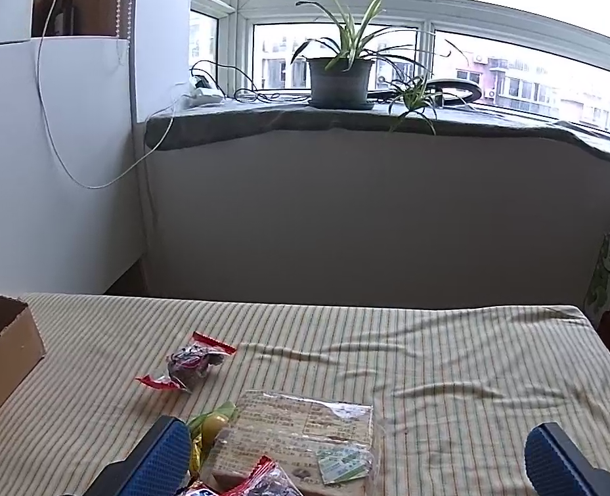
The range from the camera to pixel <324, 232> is 0.841 m.
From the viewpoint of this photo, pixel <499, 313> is 0.424 m away.
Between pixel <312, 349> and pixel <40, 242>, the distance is 0.503 m.
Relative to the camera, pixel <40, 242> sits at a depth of 0.573 m.
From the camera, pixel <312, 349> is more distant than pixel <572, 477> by 0.324 m.
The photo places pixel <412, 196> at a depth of 0.786 m.
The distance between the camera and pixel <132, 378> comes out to 0.350 m.
